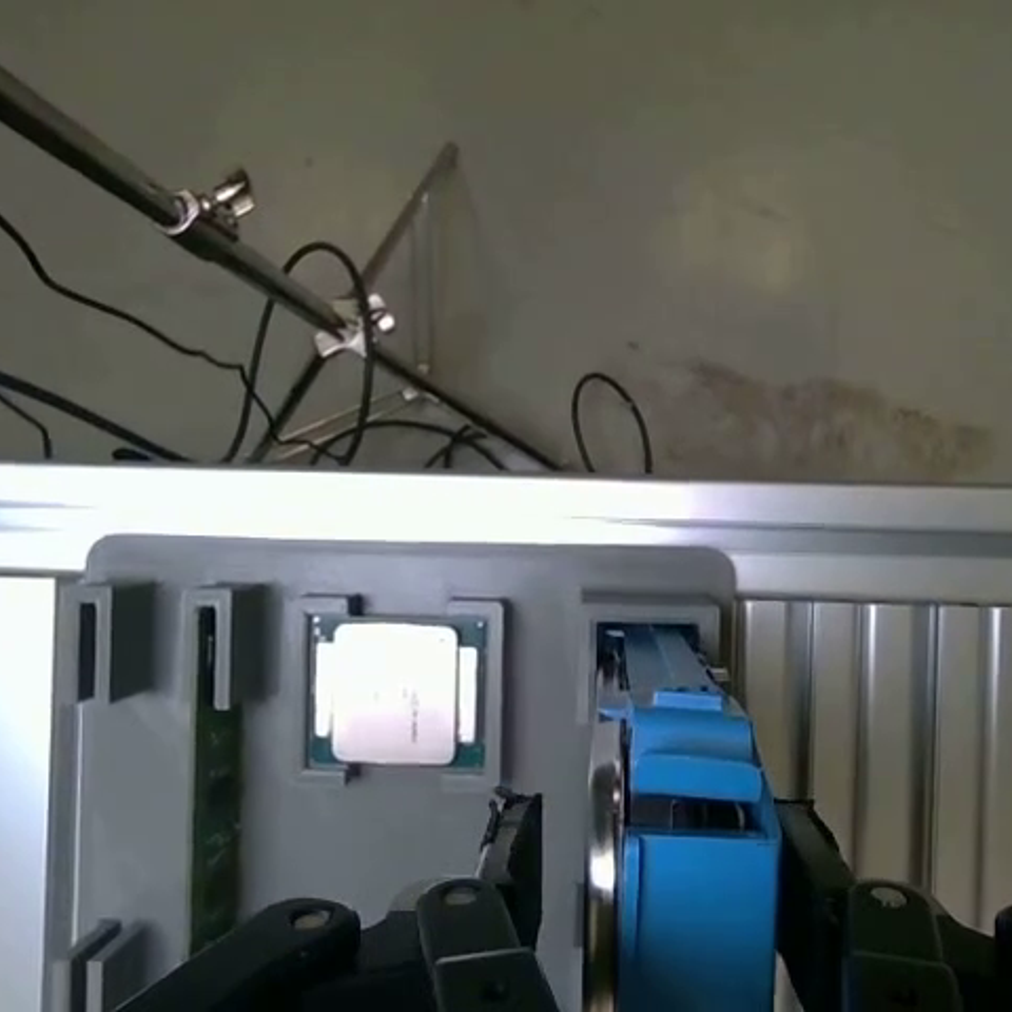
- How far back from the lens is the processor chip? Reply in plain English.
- The range from the camera to the processor chip is 9.8 in.
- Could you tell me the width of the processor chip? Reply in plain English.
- From the image, the width of the processor chip is estimated at 2.1 in.
